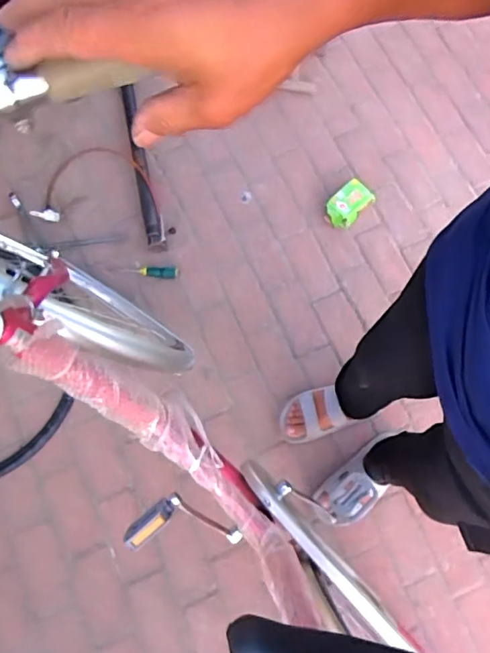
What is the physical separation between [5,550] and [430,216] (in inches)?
51.82

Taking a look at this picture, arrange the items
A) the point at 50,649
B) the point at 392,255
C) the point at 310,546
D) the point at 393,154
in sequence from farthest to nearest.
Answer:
the point at 393,154 → the point at 392,255 → the point at 50,649 → the point at 310,546

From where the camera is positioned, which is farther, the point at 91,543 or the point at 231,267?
the point at 231,267

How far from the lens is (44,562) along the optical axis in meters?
1.148

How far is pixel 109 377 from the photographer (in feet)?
2.215

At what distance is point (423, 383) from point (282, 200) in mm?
791

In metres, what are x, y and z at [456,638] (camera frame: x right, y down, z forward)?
(0.484, 0.716, 1.155)

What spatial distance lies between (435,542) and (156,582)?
67.1 centimetres

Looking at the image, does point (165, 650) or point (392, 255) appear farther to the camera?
point (392, 255)

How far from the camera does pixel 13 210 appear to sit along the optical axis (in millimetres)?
1341

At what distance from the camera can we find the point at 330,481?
48.42 inches

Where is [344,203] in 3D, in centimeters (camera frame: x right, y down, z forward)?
(26.6, -33.1, 135.5)

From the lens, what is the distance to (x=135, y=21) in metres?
0.250

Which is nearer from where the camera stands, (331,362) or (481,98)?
(331,362)

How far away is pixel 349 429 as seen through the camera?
125.3cm

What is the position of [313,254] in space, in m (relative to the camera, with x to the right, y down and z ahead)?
(0.186, -0.196, 1.367)

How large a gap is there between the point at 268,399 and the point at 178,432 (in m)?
0.505

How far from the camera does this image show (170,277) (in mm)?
1295

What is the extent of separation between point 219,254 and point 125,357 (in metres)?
0.594

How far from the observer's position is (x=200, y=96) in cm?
27.8

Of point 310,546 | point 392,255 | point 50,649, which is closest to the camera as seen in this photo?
point 310,546

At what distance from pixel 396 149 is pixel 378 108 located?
131 millimetres

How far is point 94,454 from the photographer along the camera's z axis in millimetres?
1214
